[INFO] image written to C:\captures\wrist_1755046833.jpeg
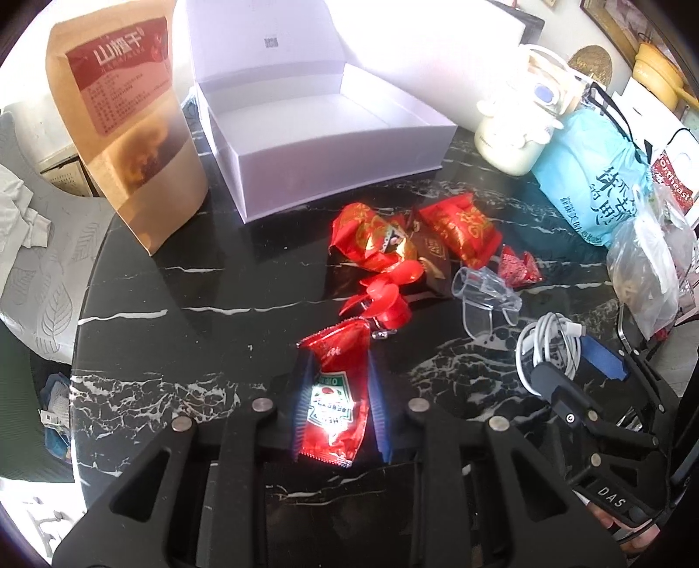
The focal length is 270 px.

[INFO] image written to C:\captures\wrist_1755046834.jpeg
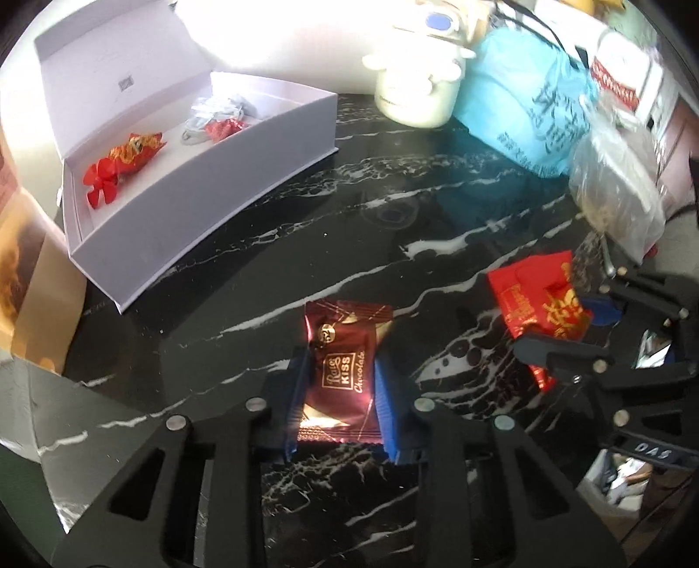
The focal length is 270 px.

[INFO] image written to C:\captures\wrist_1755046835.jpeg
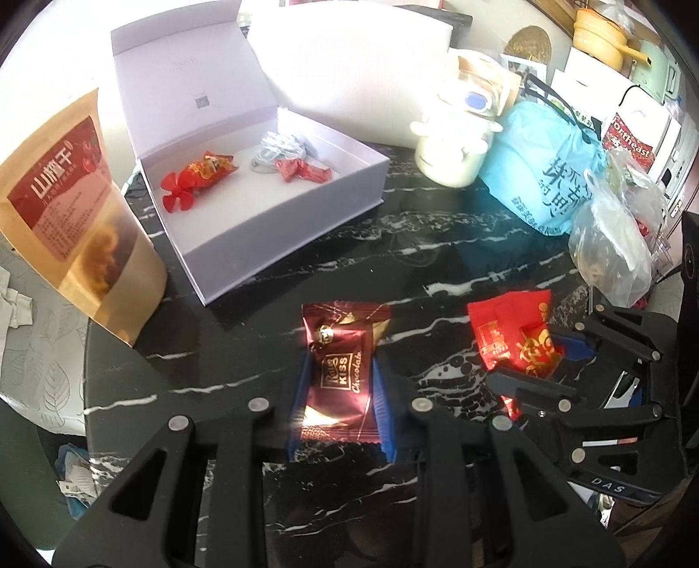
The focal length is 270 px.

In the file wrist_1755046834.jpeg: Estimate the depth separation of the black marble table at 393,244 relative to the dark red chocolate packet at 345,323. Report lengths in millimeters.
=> 49 millimeters
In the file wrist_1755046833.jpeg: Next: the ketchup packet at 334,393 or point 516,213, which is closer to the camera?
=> The ketchup packet at 334,393
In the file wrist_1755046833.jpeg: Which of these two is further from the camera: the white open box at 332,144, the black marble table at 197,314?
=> The white open box
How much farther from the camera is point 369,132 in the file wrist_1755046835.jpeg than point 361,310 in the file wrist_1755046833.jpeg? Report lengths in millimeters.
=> 226 millimeters
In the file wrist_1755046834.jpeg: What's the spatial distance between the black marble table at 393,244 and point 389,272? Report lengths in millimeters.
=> 23 millimeters
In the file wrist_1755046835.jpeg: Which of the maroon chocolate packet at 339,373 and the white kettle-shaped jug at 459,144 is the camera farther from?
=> The white kettle-shaped jug
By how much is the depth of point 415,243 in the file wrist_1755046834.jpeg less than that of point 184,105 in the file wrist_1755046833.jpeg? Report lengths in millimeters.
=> 105 millimeters
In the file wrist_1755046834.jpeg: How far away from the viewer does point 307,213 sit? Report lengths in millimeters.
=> 183 millimeters
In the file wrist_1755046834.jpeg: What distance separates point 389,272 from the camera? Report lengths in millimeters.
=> 161 millimeters
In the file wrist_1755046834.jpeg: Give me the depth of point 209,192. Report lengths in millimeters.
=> 148 millimeters
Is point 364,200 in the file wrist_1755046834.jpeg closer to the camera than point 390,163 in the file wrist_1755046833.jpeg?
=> Yes
